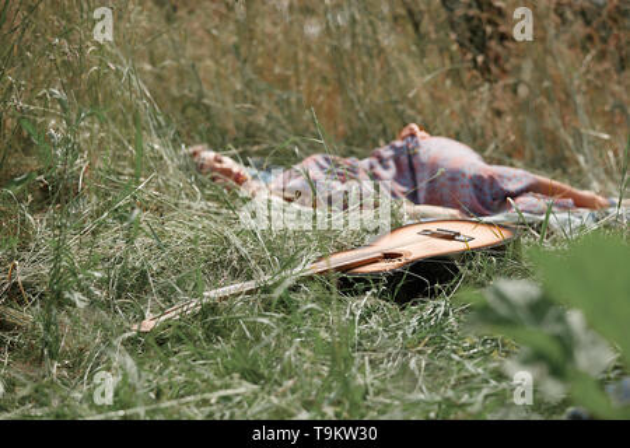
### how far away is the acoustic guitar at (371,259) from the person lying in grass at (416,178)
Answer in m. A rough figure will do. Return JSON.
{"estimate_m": 1.0}

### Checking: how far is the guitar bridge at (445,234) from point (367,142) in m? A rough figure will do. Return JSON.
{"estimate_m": 1.6}

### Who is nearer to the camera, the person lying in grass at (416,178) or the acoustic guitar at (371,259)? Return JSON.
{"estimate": "acoustic guitar"}

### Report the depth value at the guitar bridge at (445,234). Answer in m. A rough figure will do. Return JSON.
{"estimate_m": 2.5}

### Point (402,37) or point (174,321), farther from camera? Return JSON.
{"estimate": "point (402,37)"}

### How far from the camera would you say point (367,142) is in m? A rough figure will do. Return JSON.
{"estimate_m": 4.0}

